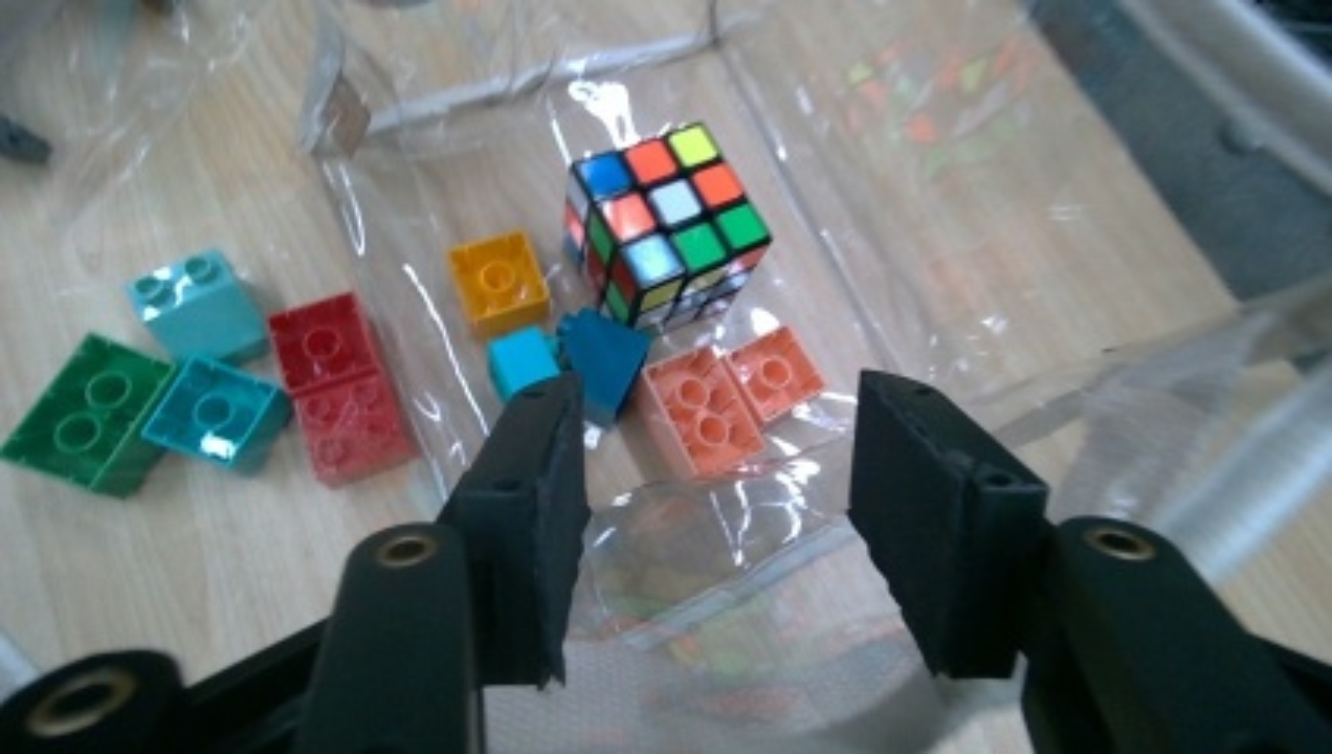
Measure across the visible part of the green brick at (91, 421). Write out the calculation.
Real size ≈ 4.7 cm
Edge pixels: (69, 481), (120, 346)
Size in the image = sqrt((120 - 69)^2 + (481 - 346)^2) = 144 px
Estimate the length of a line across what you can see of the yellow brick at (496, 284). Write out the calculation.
Real size ≈ 3.1 cm
Edge pixels: (461, 297), (538, 270)
Size in the image = sqrt((538 - 461)^2 + (297 - 270)^2) = 82 px
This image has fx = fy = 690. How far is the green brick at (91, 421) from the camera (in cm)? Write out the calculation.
Depth = focal length * real size / size in the image = 690 * 4.7 / 144 = 22.5 cm
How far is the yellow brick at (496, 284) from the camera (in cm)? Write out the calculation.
Depth = focal length * real size / size in the image = 690 * 3.1 / 82 = 26.1 cm
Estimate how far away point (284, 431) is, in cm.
25.3
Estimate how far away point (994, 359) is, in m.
0.317
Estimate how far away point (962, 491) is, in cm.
7.0
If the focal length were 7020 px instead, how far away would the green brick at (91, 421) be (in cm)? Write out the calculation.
Depth = focal length * real size / size in the image = 7020 * 4.7 / 144 = 229.1 cm
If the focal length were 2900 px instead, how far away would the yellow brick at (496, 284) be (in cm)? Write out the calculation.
Depth = focal length * real size / size in the image = 2900 * 3.1 / 82 = 109.6 cm
